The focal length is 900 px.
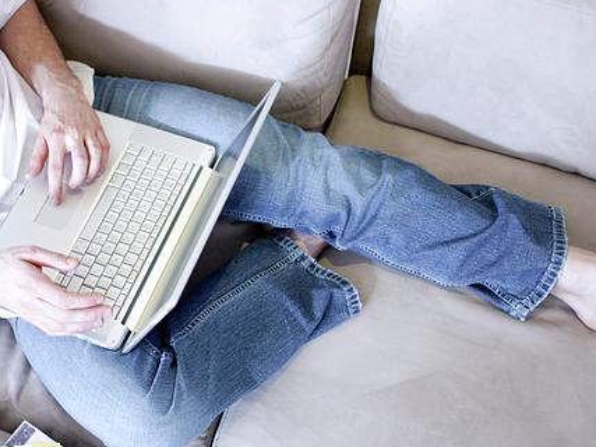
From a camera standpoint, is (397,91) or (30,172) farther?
(397,91)

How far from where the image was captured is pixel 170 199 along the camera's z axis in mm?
1305

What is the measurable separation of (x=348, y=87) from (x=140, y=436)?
2.50ft

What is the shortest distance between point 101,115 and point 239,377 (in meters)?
0.47

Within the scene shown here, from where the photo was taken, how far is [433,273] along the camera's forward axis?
4.56ft

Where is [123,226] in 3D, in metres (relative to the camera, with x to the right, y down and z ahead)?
(-0.25, 0.01, 1.28)

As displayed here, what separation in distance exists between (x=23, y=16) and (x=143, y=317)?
56cm

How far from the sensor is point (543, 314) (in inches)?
55.6

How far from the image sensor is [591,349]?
137cm

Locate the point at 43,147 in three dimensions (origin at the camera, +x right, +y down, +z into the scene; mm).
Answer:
(-373, -112, 1286)

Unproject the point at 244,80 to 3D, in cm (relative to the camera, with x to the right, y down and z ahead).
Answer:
(-9, -24, 151)

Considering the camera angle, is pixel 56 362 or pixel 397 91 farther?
pixel 397 91

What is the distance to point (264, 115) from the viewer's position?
128 centimetres

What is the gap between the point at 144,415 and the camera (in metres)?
1.23

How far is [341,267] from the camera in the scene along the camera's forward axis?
1.44 meters

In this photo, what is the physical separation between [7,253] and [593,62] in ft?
2.96

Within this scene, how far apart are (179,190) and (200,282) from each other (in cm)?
17

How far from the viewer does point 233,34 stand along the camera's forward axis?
1.45 metres

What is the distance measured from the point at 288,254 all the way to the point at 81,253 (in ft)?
1.04

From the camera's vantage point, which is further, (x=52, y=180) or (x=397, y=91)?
(x=397, y=91)

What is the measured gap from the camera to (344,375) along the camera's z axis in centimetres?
134
